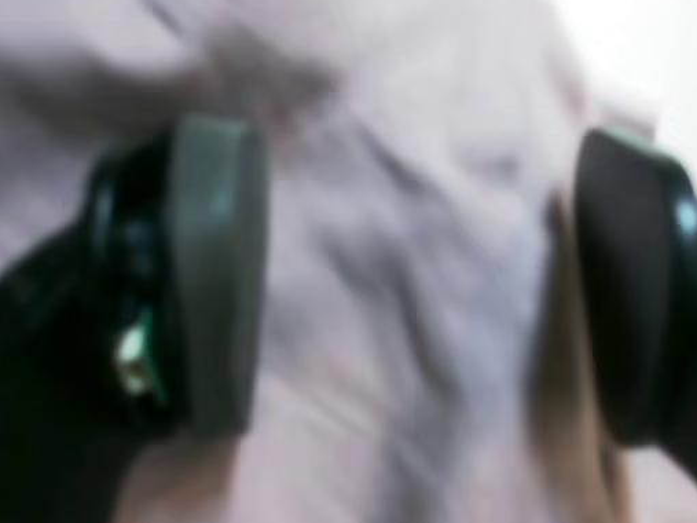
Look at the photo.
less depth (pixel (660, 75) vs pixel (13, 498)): pixel (13, 498)
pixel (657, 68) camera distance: 190 millimeters
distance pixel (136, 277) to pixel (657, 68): 156 millimeters
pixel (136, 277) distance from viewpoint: 88 millimeters
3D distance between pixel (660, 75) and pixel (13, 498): 177 millimeters
